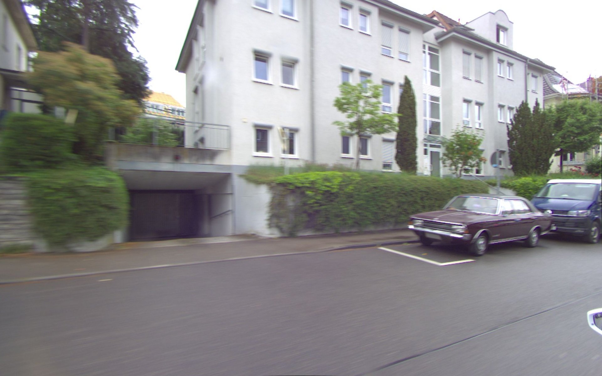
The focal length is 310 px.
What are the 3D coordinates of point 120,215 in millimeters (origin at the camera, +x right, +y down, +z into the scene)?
(-4483, 598, 7573)

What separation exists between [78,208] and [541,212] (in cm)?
1188

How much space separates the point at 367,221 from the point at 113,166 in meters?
8.31

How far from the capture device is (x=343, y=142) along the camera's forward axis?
13.8 metres

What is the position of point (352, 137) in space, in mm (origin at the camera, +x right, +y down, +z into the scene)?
(2222, -2292, 14012)

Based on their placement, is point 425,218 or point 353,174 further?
point 353,174

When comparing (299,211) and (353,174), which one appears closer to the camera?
(299,211)

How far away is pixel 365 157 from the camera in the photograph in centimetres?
1436

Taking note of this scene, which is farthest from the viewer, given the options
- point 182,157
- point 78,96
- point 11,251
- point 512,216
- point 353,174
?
point 182,157

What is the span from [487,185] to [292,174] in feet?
39.8

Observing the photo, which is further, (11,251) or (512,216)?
(512,216)

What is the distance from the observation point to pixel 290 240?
343 inches

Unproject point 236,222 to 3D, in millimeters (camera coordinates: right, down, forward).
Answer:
(-2405, 1132, 11090)

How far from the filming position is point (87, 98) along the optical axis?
7239 mm

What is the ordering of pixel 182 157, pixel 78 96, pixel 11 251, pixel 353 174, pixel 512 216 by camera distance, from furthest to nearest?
pixel 182 157 > pixel 353 174 > pixel 512 216 > pixel 78 96 > pixel 11 251

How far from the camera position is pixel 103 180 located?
6952mm

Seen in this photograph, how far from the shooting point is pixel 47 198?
617 centimetres

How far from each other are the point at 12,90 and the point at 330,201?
1713cm

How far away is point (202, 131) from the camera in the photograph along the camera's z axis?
1437 centimetres

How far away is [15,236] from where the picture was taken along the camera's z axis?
6056 mm

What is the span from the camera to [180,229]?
1791 cm

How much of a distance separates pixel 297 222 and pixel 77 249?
5.24m

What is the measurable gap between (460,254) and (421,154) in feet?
34.3
